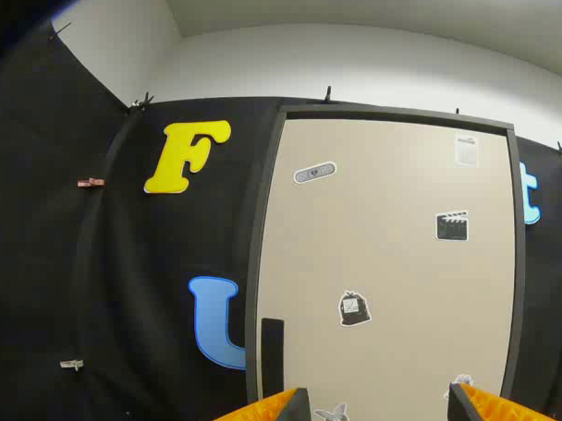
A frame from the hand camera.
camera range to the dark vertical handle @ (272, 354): 361 mm.
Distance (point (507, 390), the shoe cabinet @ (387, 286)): 247 mm.
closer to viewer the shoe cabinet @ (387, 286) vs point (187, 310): The shoe cabinet @ (387, 286).
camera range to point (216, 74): 1196 mm.
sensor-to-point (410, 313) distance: 328 mm.
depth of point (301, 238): 403 mm.
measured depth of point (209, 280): 857 mm.
